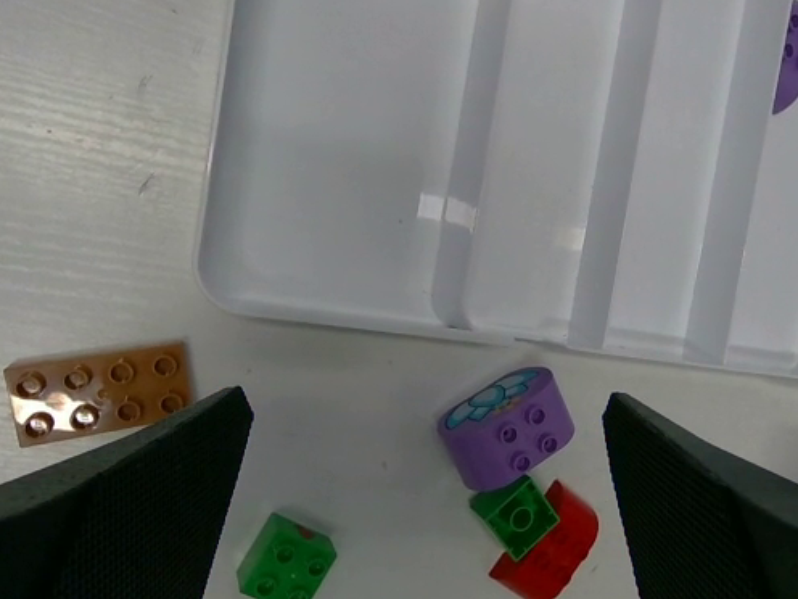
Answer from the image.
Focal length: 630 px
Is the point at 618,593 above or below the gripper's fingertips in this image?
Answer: below
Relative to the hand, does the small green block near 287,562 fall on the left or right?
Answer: left
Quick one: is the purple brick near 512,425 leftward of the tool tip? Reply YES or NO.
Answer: NO
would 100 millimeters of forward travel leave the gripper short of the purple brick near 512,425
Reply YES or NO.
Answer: NO
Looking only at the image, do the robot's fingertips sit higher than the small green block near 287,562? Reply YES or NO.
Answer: YES
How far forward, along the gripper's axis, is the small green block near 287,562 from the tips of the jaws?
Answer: roughly 0.012 meters
